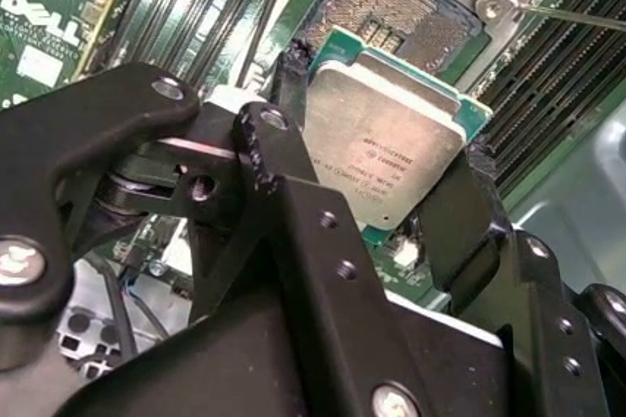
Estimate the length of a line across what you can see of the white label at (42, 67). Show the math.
True span ≈ 1.3 cm
Edge pixels: (21, 59), (59, 74)
Span in the image = √((59 − 21)² + (74 − 59)²) = 41 px
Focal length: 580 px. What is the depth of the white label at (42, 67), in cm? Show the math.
Distance = focal length × true span ÷ span in the image = 580 × 1.3 ÷ 41 = 18.4 cm
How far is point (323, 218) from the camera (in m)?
0.089
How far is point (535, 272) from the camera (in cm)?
11.4
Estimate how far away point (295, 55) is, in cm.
16.2
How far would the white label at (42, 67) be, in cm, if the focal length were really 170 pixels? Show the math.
Distance = focal length × true span ÷ span in the image = 170 × 1.3 ÷ 41 = 5.4 cm
